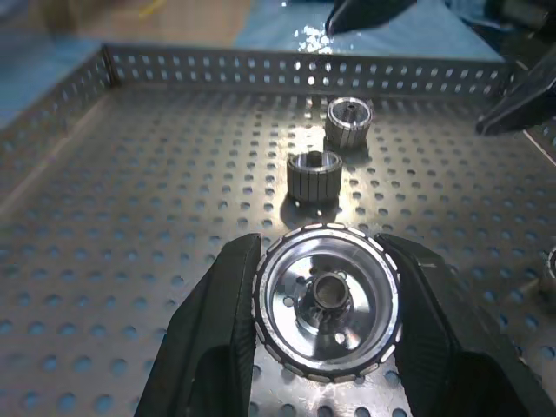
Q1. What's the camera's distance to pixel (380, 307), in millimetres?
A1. 82

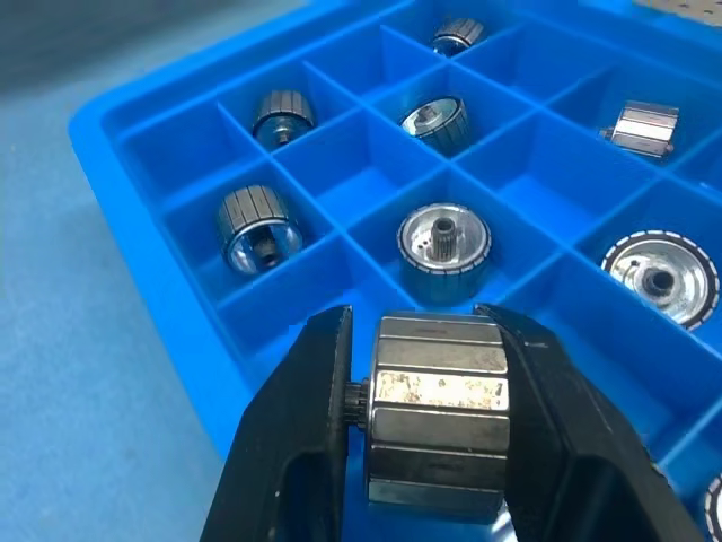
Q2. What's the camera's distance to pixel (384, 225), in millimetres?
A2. 177

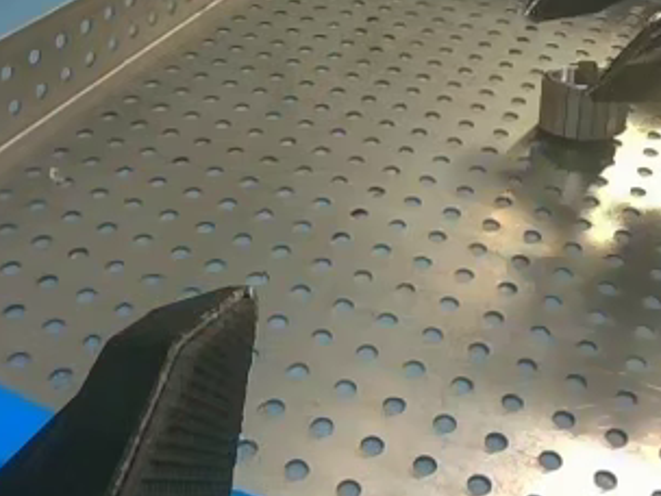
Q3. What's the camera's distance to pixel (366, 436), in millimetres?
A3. 222

